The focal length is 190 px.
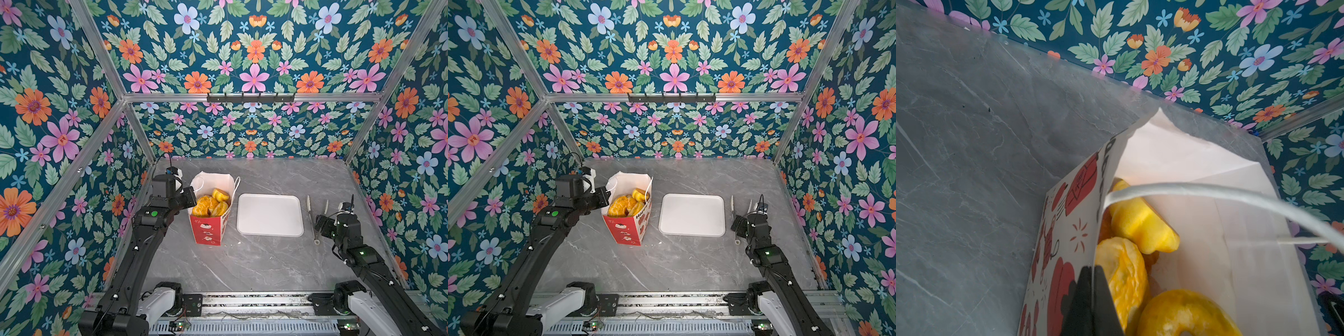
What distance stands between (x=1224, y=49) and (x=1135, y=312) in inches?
22.64

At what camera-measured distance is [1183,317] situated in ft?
0.520

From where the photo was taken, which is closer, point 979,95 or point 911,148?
point 911,148

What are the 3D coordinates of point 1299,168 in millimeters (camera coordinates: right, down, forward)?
(618, 2, 753)

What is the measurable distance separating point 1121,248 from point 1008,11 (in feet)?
1.597

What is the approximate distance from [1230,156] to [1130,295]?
0.138 m

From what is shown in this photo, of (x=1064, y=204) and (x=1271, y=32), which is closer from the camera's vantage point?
(x=1064, y=204)

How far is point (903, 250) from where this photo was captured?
0.206 m

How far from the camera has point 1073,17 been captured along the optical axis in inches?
15.70

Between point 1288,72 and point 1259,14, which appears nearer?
point 1259,14

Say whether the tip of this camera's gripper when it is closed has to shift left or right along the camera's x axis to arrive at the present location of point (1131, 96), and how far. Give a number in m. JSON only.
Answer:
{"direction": "right", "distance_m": 0.041}

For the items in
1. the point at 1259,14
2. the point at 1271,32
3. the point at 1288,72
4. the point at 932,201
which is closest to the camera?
the point at 932,201

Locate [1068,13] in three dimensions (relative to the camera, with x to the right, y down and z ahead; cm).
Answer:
(-11.2, -30.8, 38.9)

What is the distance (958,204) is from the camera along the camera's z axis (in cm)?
25.1

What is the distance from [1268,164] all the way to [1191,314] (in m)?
0.787

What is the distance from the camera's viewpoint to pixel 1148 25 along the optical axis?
1.423 ft

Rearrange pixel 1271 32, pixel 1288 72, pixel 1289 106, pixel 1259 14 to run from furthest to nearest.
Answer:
1. pixel 1289 106
2. pixel 1288 72
3. pixel 1271 32
4. pixel 1259 14

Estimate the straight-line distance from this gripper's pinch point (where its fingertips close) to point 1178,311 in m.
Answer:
0.109

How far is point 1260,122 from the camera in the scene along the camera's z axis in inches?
30.95

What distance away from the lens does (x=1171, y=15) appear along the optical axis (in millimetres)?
425

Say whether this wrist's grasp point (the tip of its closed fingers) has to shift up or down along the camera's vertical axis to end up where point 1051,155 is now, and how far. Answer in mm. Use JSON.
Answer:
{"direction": "up", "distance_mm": 75}

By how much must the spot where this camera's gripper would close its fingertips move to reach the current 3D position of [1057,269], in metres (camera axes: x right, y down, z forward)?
(-0.032, 0.017, 0.038)

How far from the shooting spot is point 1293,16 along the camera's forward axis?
0.461 meters

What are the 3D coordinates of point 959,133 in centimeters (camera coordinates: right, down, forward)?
(-27.2, -5.5, 28.2)

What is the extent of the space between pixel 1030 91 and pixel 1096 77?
0.595ft

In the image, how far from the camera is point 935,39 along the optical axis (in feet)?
1.023

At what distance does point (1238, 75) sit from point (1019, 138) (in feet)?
1.986
